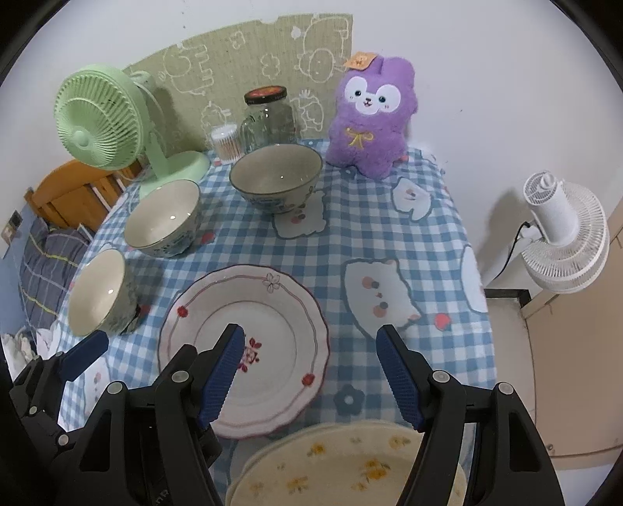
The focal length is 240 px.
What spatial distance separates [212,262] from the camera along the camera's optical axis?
11.86 inches

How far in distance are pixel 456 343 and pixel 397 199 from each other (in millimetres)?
224

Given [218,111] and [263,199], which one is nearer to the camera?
[263,199]

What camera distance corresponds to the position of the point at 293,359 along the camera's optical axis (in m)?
0.221

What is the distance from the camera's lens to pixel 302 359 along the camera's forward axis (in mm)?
211

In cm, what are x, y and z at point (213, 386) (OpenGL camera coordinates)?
(-3.5, -4.3, -7.4)

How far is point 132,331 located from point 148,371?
66 mm

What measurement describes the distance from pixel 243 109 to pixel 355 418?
533 millimetres

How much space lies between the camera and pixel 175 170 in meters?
0.408

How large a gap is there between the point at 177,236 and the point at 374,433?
287 mm

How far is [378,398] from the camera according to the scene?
20.0 centimetres

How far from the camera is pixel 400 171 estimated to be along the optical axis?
0.379 m

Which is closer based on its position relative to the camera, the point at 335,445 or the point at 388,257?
the point at 335,445

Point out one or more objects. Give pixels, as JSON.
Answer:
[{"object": "white floor fan", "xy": [561, 238]}]

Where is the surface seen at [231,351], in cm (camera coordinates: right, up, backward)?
(-3.4, -3.6, -9.6)

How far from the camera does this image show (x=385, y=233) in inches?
12.15

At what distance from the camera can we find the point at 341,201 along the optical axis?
0.340m

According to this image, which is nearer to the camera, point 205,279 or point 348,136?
point 205,279
